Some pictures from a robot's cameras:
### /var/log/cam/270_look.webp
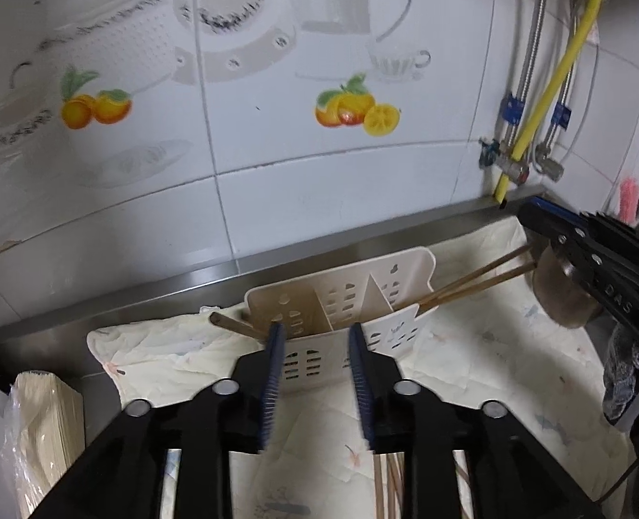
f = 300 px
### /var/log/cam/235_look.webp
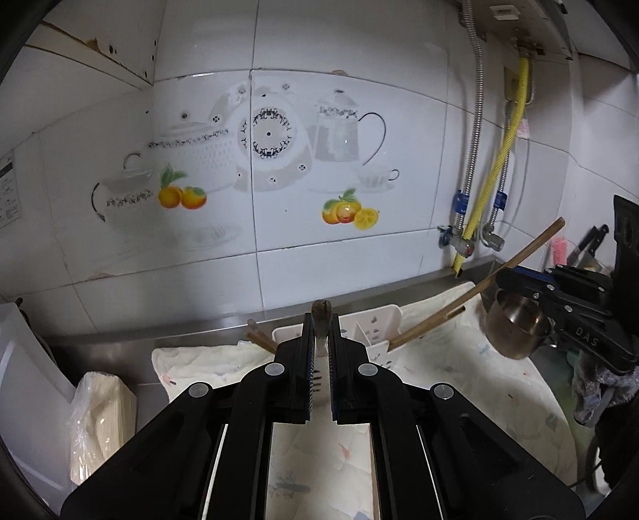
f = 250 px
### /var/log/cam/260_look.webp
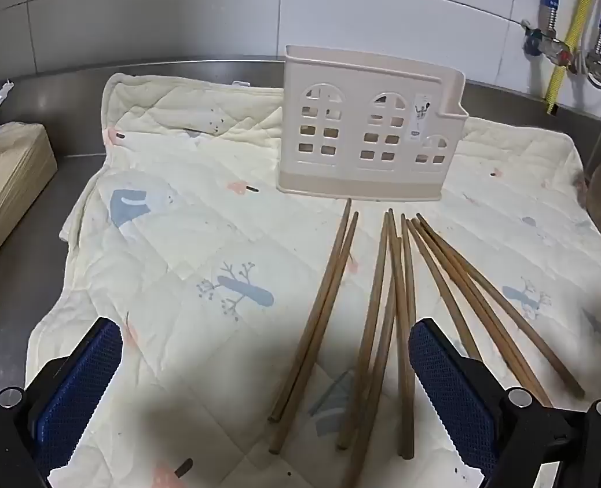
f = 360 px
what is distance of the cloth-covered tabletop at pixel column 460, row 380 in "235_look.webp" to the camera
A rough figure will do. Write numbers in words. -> fifteen inches
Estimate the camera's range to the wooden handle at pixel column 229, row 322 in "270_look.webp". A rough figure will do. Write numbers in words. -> six inches
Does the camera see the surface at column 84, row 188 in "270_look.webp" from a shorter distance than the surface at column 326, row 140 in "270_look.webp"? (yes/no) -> yes
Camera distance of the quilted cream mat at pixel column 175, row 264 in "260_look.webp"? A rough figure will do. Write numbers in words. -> eleven inches
